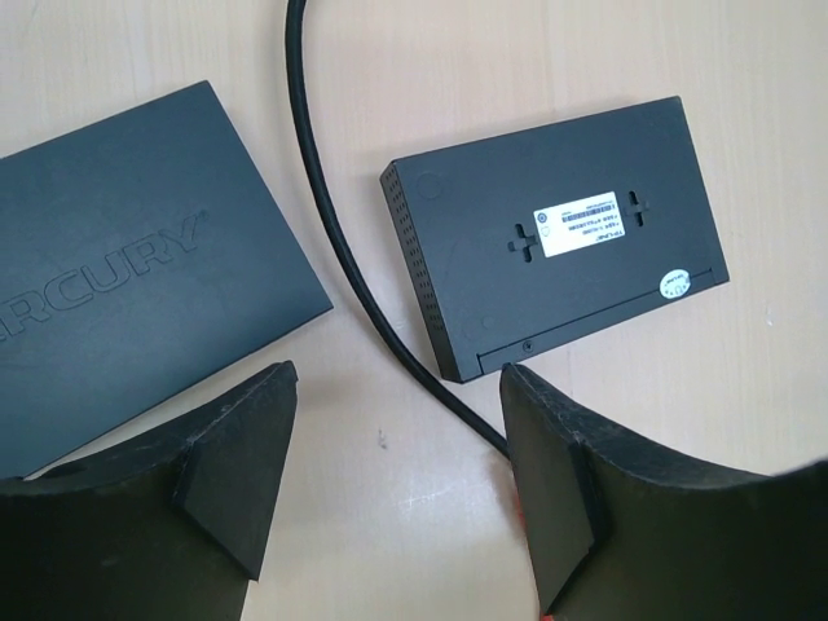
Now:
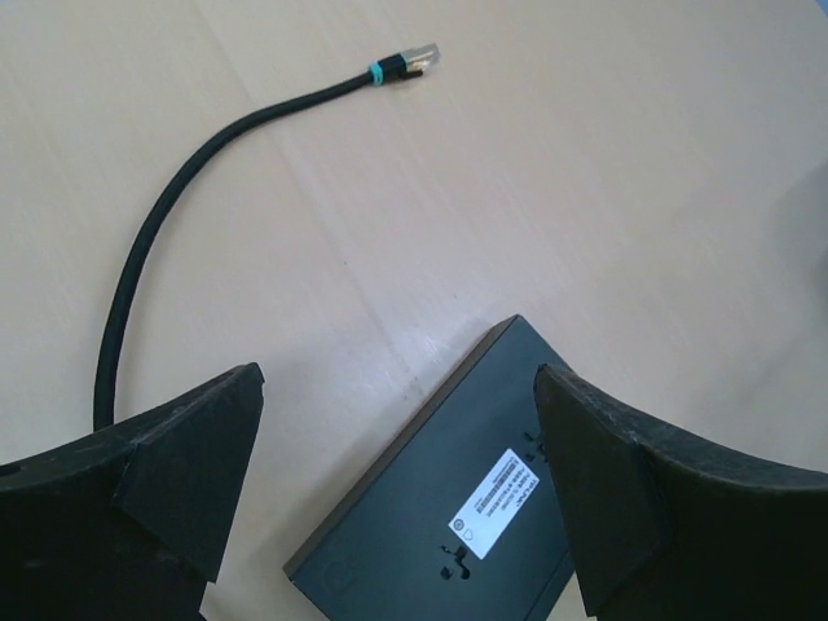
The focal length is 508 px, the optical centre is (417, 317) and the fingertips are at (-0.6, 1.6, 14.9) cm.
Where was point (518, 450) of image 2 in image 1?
[619, 199]
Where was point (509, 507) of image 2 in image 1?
[589, 236]
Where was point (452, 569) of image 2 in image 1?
[518, 247]
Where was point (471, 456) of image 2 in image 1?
[578, 177]
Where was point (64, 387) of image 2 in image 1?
out of view
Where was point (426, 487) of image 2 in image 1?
[530, 172]
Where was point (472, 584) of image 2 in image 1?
[529, 269]
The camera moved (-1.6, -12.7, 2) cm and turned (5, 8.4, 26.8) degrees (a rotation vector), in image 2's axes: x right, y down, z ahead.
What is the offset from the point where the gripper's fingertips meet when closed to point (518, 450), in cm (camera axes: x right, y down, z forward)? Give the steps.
Same point in image 1: (619, 199)
Lens distortion: small
With the camera's turn undone = (619, 199) rotated by (-5, -8.4, -26.8) degrees = (477, 190)
Disparity in y = 190 - 450 = -260 px
Pixels from centre = 190 - 317 = -127 px
Depth = (focal length × move down - pixels from centre × move ahead) / disparity = (508 × (-12.7) - (-127) × 2) / (-260) = (-6451.6 - (-254)) / (-260) = -6197.6 / (-260) = 23.8 cm
Right of the camera = (x - centre x) × depth / focal length = (518 - 417) × 23.8 / 508 = 4.7 cm
Down from the camera = (y - centre y) × depth / focal length = (450 - 317) × 23.8 / 508 = 6.2 cm
From the fingertips = (right, down, depth) - fingertips = (4.7, 6.2, 23.8) - (-0.6, 1.6, 14.9) = (5.3, 4.6, 8.9) cm
Between the fingers? no
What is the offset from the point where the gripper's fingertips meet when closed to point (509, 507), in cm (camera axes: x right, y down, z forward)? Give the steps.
Same point in image 1: (589, 236)
Lens distortion: small
With the camera's turn undone = (589, 236) rotated by (-5, -8.4, -26.8) degrees = (468, 233)
Disparity in y = 233 - 507 = -274 px
Pixels from centre = 233 - 317 = -84 px
Depth = (focal length × move down - pixels from centre × move ahead) / disparity = (508 × (-12.7) - (-84) × 2) / (-274) = (-6451.6 - (-168)) / (-274) = -6283.6 / (-274) = 22.9 cm
Right of the camera = (x - centre x) × depth / focal length = (509 - 417) × 22.9 / 508 = 4.1 cm
Down from the camera = (y - centre y) × depth / focal length = (507 - 317) × 22.9 / 508 = 8.6 cm
From the fingertips = (right, down, depth) - fingertips = (4.1, 8.6, 22.9) - (-0.6, 1.6, 14.9) = (4.7, 7.0, 8.0) cm
Between the fingers? no
